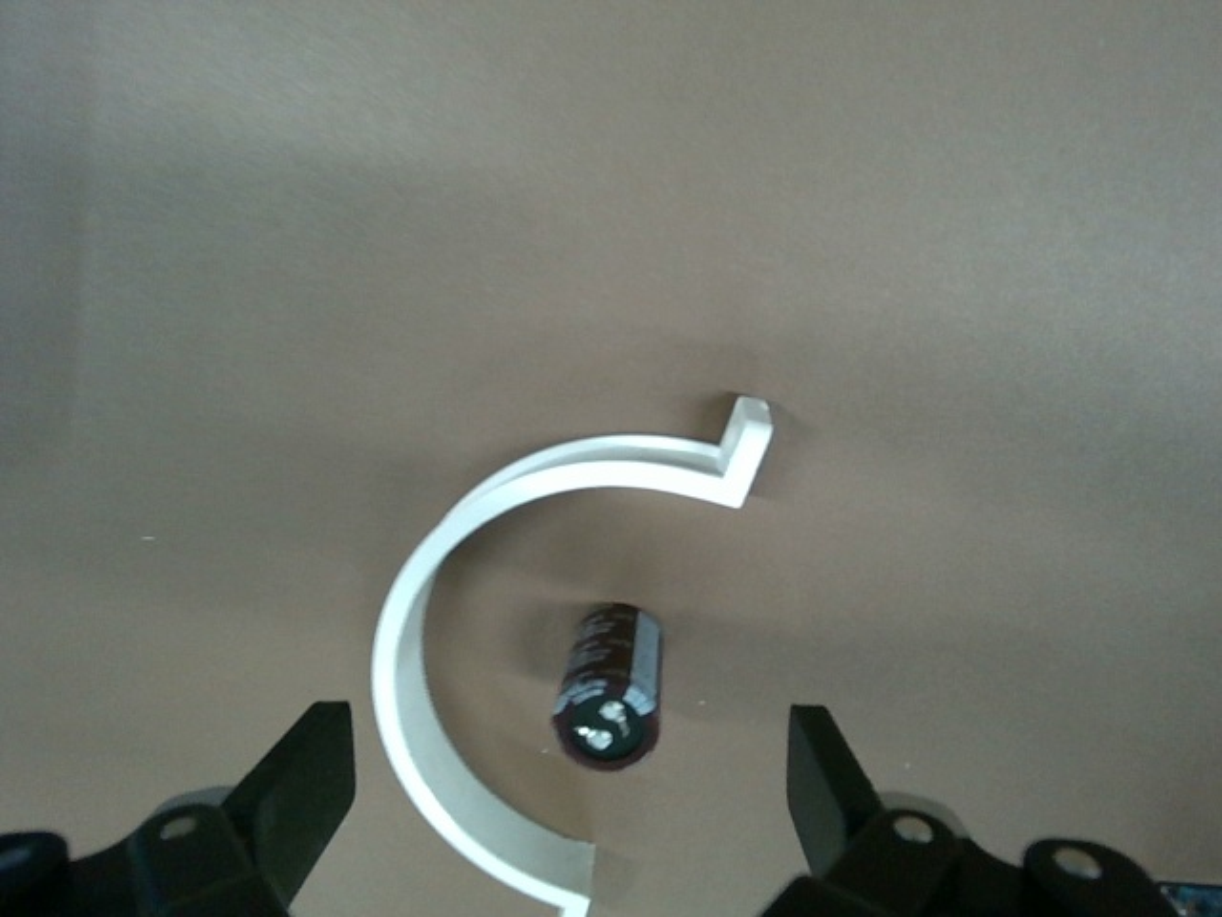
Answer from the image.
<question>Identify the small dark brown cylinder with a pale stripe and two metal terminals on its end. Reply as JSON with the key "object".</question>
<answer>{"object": "electrolytic capacitor"}</answer>
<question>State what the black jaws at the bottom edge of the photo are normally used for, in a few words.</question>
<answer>Gripping and picking up objects</answer>
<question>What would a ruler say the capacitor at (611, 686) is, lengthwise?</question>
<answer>Best guess, 51 mm.</answer>
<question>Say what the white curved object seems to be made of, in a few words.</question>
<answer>Rigid white plastic</answer>
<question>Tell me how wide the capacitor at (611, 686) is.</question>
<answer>27 mm</answer>
